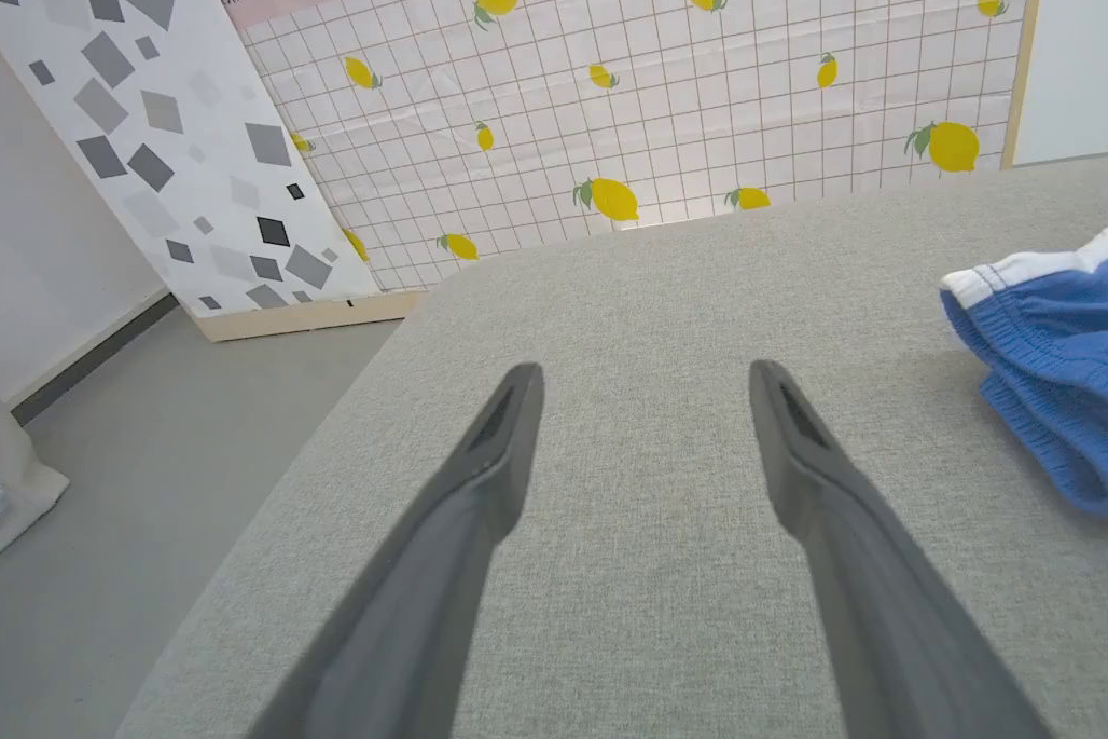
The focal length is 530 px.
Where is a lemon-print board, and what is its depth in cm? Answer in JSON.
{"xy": [523, 108], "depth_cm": 91.9}
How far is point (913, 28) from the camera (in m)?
0.780
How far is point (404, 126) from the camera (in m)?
0.963
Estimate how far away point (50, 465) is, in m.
1.144
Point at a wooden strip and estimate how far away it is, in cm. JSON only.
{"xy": [1011, 129], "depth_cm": 84.3}
